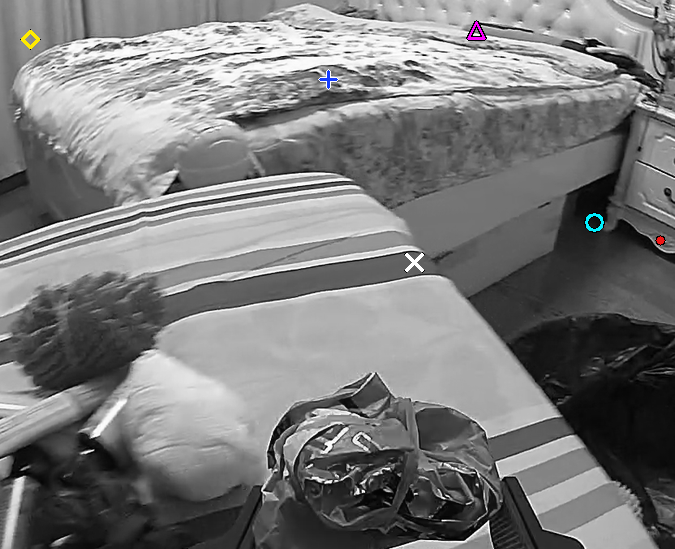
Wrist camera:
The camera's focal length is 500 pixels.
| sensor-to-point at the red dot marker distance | 1.59 meters |
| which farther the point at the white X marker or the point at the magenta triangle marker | the point at the magenta triangle marker |
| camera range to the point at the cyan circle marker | 1.81 meters |
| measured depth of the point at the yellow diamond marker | 2.06 meters |
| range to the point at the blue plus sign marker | 0.80 meters |
